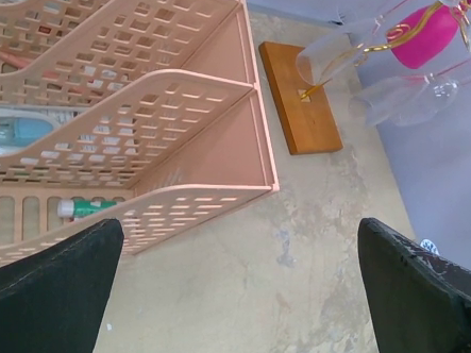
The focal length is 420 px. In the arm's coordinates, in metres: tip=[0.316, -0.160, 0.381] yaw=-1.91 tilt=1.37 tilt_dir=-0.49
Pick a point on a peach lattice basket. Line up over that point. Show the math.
Peach lattice basket: pixel (148, 48)
Spot straight below the gripper: (40, 324)
Offset right in the image ≈ 0.007 m
Offset up in the image ≈ 0.220 m
Image right, in the arm's axes = (cos(yaw), sin(yaw)) = (cos(-1.91), sin(-1.91)) = (-0.333, -0.943)
Image up, in the arm's axes = (-sin(yaw), cos(yaw)) = (0.943, -0.333)
Move = offset right × image right + offset up × image up = 0.007 × (-0.333, -0.943) + 0.220 × (0.943, -0.333) = (0.205, -0.080) m
Target = tip + move = (0.316, -0.160) + (0.205, -0.080) = (0.521, -0.240) m
Length of the move = √(0.205² + (-0.080)²) = 0.220 m
Lined up before the move (within 0.02 m)? 0.220 ≥ 0.02, so no
